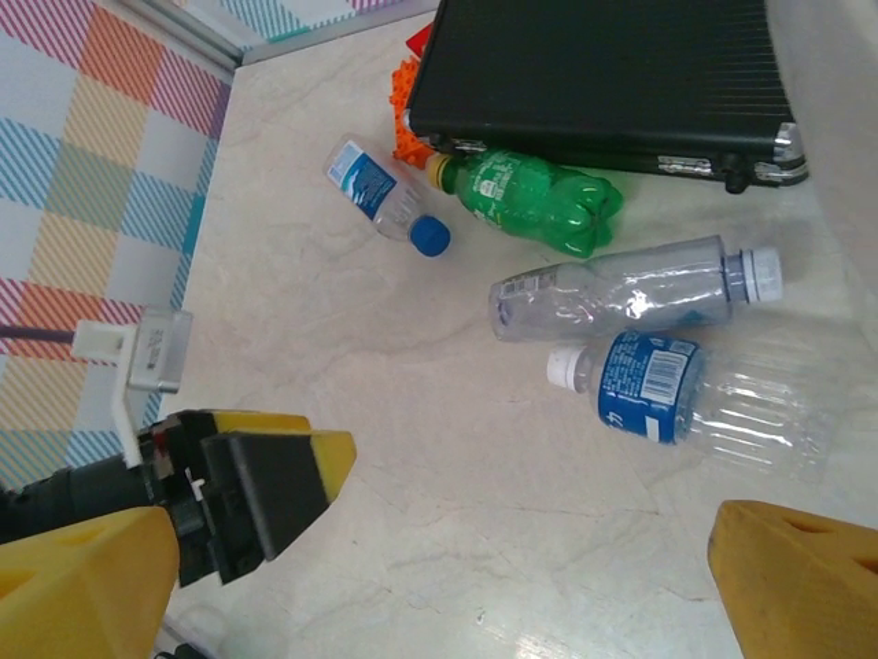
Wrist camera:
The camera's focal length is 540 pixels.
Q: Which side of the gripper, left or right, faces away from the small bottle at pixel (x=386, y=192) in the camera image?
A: right
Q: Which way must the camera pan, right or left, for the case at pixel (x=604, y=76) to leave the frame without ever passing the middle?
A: left
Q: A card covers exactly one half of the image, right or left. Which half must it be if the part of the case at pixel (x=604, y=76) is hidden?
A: right
